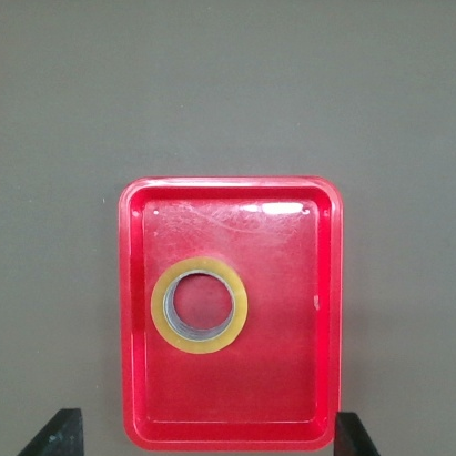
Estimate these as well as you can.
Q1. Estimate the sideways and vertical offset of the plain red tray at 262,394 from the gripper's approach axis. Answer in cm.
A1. 4.1 centimetres right; 15.0 centimetres down.

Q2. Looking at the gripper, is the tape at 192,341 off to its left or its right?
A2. Left.

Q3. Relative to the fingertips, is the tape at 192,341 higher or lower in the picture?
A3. Higher.

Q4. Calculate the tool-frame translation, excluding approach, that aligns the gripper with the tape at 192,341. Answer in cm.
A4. 4.3 centimetres left; 6.6 centimetres down.

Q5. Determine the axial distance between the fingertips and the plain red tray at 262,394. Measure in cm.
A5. 37.4 centimetres.

